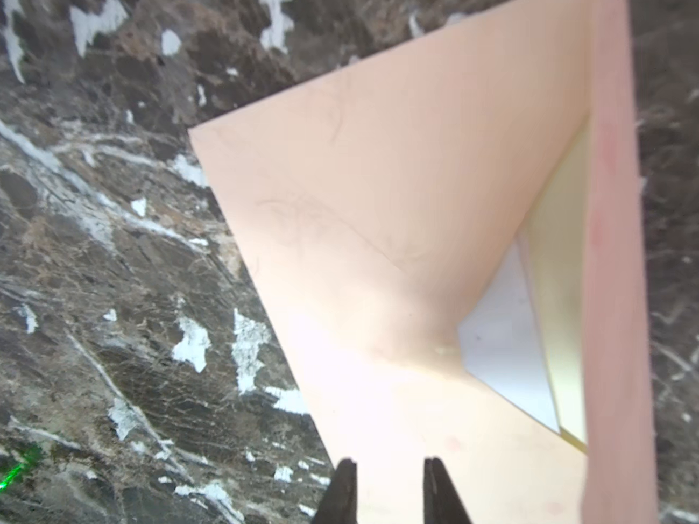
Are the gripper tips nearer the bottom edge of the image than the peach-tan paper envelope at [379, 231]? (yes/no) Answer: Yes
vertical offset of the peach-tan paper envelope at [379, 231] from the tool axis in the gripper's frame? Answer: Up 4.3 centimeters
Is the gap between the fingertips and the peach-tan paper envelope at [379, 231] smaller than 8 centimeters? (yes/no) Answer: Yes
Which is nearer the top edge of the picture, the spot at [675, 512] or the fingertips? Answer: The fingertips
